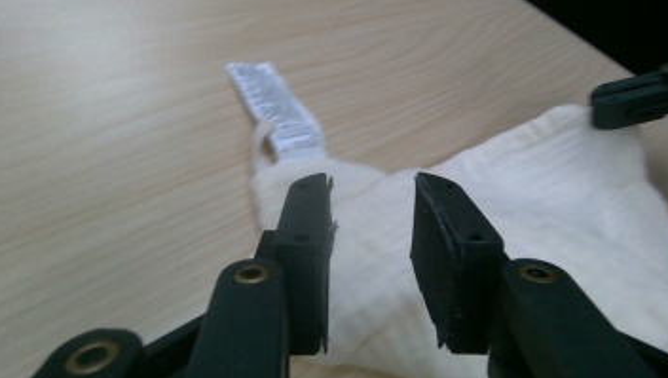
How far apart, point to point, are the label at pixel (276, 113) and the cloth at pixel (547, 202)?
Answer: Approximately 17.0cm.
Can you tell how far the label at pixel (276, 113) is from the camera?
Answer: Approximately 23.2cm.
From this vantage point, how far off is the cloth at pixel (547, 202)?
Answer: Approximately 24.7cm.
